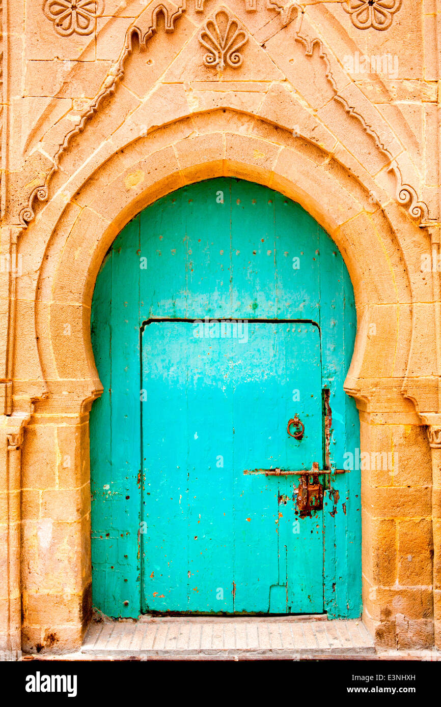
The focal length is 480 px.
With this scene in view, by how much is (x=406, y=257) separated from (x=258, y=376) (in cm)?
126

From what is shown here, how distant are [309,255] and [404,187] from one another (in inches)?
29.7

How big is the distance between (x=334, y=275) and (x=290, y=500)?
5.40 ft

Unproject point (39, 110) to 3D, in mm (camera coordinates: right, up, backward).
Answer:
(-1159, 1565, -3057)

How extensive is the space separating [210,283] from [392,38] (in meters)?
1.97

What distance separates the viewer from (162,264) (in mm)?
3434

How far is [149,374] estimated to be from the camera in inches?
135

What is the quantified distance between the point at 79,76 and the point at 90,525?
3.02 meters

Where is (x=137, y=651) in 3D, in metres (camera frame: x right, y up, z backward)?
(-0.54, -1.92, -3.06)

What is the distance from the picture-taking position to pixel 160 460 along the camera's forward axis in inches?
134

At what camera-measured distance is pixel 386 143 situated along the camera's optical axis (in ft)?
10.1

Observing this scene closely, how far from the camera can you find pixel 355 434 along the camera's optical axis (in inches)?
135

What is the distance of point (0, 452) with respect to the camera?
9.84ft

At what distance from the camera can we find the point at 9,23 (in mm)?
3072

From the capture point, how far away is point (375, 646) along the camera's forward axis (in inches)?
121

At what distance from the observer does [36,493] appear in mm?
3096

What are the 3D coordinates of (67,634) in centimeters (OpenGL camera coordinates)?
(-98, -181, -307)

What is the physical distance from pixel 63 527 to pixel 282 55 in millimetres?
3378
